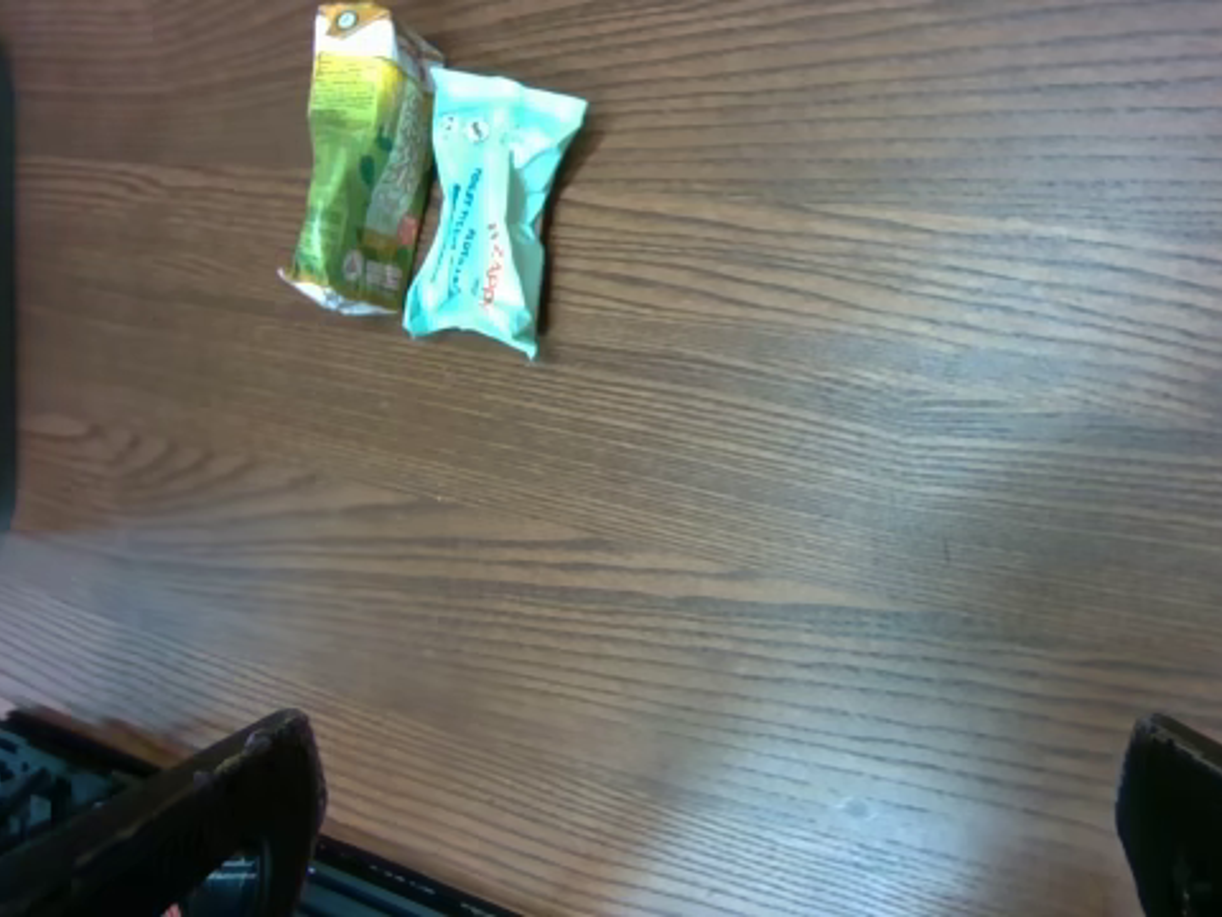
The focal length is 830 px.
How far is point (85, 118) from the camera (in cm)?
50.5
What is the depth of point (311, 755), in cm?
9.6
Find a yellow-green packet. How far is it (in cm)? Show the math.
Location: (370, 77)
Opposite edges: (313, 151), (426, 167)
Size in pixels = sqrt((426 - 313)^2 + (167 - 151)^2) = 114 px
Real size: about 5.0 cm
Distance = focal length * real size / size in pixels = 830 * 5.0 / 114 = 36.4 cm
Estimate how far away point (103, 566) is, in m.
0.520
